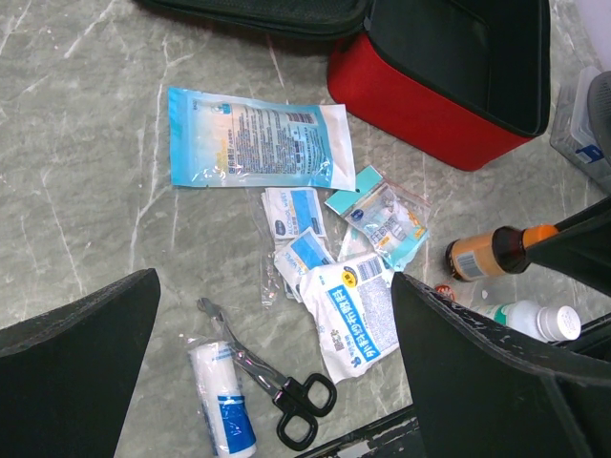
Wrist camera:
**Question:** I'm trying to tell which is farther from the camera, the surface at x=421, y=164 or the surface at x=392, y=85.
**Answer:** The surface at x=421, y=164 is the more distant one.

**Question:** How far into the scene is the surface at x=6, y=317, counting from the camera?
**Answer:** It's about 10.7 in away.

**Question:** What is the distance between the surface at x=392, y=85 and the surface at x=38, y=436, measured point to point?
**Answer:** Approximately 15.0 in.

